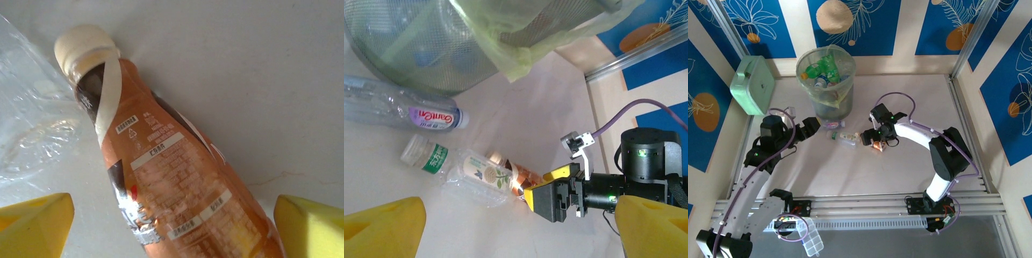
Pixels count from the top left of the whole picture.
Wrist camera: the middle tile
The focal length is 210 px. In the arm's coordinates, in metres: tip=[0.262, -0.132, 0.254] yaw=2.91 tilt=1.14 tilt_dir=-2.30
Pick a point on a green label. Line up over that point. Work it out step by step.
Green label: pixel (435, 158)
Where the gripper would land: (370, 225)
Gap right in the picture ≈ 0.044 m
Gap up in the picture ≈ 0.081 m
Picture right, in the arm's axes = (cos(yaw), sin(yaw)) = (cos(2.91), sin(2.91)) = (-0.973, 0.230)
Picture up, in the arm's axes = (-sin(yaw), cos(yaw)) = (-0.230, -0.973)
Move = gap right × picture right + gap up × picture up = 0.044 × (-0.973, 0.230) + 0.081 × (-0.230, -0.973) = (-0.061, -0.069) m
Goal = tip + move = (0.262, -0.132) + (-0.061, -0.069) = (0.201, -0.201) m
Distance to move = √((-0.061)² + (-0.069)²) = 0.092 m
Lined up already (within 0.02 m)? 0.092 ≥ 0.02, so no
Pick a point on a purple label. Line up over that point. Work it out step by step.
Purple label: pixel (434, 119)
Where the gripper would land: (370, 225)
Gap right in the picture ≈ 0.028 m
Gap up in the picture ≈ 0.132 m
Picture right, in the arm's axes = (cos(yaw), sin(yaw)) = (cos(2.91), sin(2.91)) = (-0.973, 0.230)
Picture up, in the arm's axes = (-sin(yaw), cos(yaw)) = (-0.230, -0.973)
Move = gap right × picture right + gap up × picture up = 0.028 × (-0.973, 0.230) + 0.132 × (-0.230, -0.973) = (-0.058, -0.122) m
Goal = tip + move = (0.262, -0.132) + (-0.058, -0.122) = (0.204, -0.254) m
Distance to move = √((-0.058)² + (-0.122)²) = 0.135 m
Lined up already (within 0.02 m)? 0.135 ≥ 0.02, so no
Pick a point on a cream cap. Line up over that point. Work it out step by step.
Cream cap: pixel (496, 158)
Where the gripper would land: (370, 225)
Gap right in the picture ≈ 0.155 m
Gap up in the picture ≈ 0.111 m
Picture right, in the arm's axes = (cos(yaw), sin(yaw)) = (cos(2.91), sin(2.91)) = (-0.973, 0.230)
Picture up, in the arm's axes = (-sin(yaw), cos(yaw)) = (-0.230, -0.973)
Move = gap right × picture right + gap up × picture up = 0.155 × (-0.973, 0.230) + 0.111 × (-0.230, -0.973) = (-0.176, -0.072) m
Goal = tip + move = (0.262, -0.132) + (-0.176, -0.072) = (0.086, -0.204) m
Distance to move = √((-0.176)² + (-0.072)²) = 0.190 m
Lined up already (within 0.02 m)? 0.190 ≥ 0.02, so no
